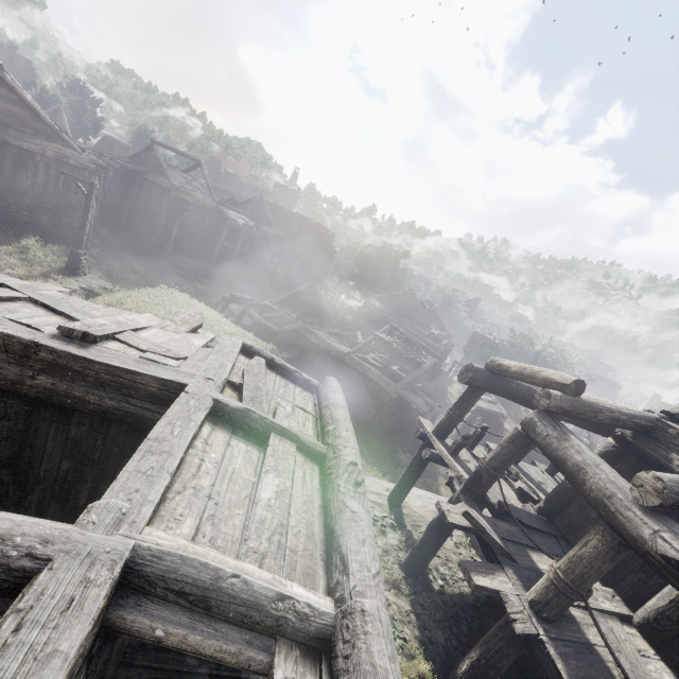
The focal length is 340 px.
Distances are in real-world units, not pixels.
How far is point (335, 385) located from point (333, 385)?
49 millimetres

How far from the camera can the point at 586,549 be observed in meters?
4.58

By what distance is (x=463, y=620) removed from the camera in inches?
286

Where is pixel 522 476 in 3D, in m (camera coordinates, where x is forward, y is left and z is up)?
(8.91, -4.80, -3.60)

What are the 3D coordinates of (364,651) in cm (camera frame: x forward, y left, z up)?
(248, -18, -228)

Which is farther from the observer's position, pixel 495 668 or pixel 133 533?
pixel 495 668

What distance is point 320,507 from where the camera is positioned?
4125mm

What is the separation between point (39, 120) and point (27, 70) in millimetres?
52389

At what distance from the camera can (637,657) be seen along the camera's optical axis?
4.78 metres

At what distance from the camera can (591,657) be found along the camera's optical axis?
4.55 metres

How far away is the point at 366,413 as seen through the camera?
2383 cm

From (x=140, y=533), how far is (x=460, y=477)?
6628 millimetres

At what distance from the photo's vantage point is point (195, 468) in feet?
11.4

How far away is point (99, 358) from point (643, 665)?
27.4ft

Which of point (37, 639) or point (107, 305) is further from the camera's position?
point (107, 305)

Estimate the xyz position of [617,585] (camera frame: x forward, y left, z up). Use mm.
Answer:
(5977, -4903, -4324)

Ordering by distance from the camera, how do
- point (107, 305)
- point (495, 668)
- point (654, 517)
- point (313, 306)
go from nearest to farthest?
1. point (654, 517)
2. point (495, 668)
3. point (107, 305)
4. point (313, 306)

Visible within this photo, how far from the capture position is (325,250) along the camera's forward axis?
2196 inches

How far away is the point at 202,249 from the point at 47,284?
31.5 metres

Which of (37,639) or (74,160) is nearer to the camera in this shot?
(37,639)

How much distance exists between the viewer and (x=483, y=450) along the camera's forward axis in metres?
10.4

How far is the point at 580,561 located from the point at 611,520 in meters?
0.73

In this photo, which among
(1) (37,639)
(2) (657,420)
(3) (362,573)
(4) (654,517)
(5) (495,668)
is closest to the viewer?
(1) (37,639)
